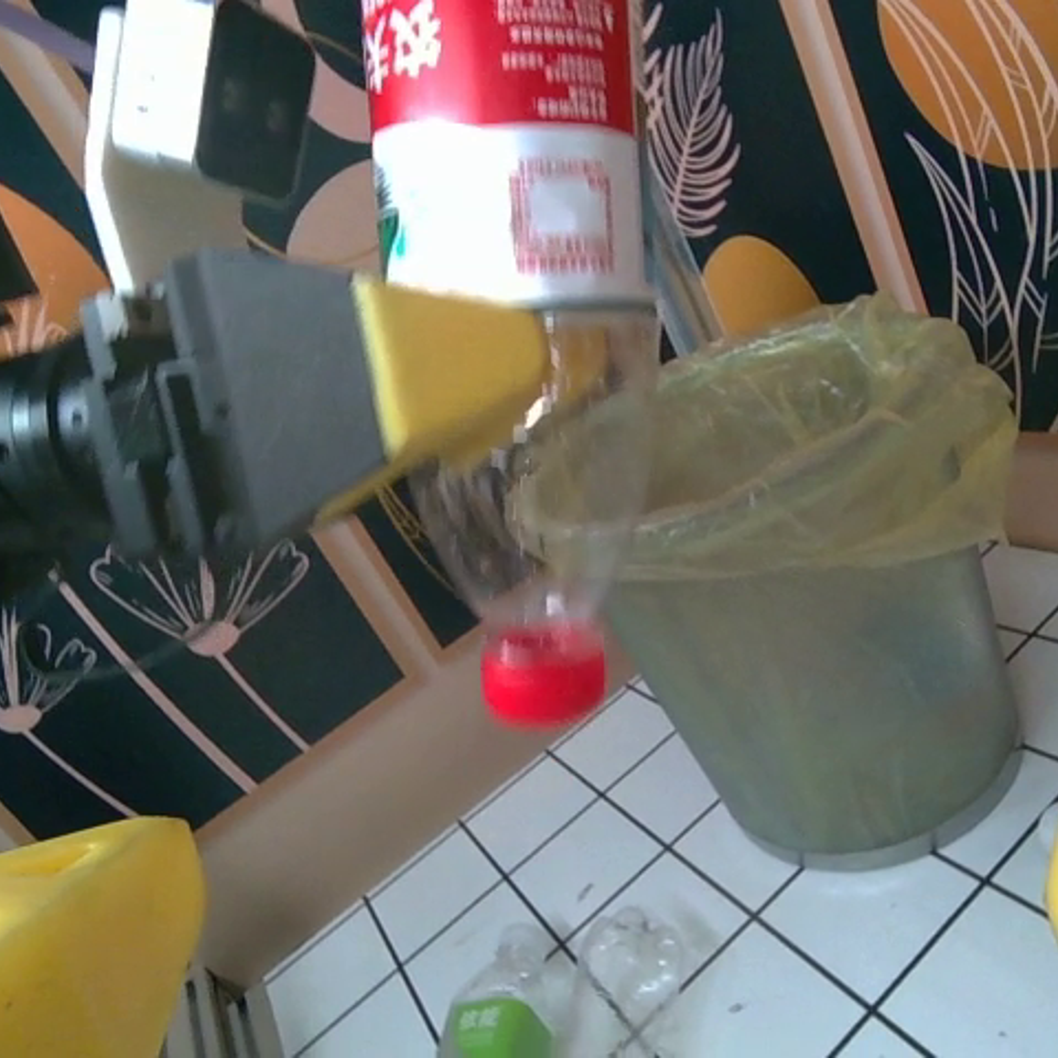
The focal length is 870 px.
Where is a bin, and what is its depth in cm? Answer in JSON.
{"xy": [796, 607], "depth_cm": 44.5}
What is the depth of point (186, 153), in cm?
19.8
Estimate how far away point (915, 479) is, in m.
0.42
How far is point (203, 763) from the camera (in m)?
0.74
